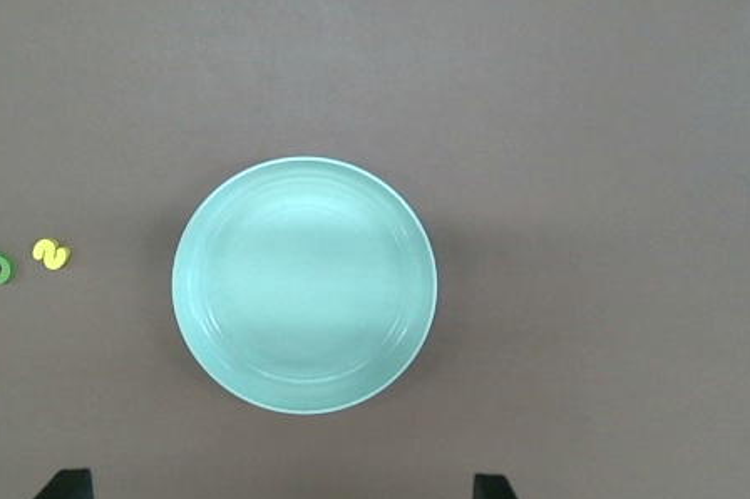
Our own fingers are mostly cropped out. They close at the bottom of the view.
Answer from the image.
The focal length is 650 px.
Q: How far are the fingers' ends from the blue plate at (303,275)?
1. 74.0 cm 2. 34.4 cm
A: 2
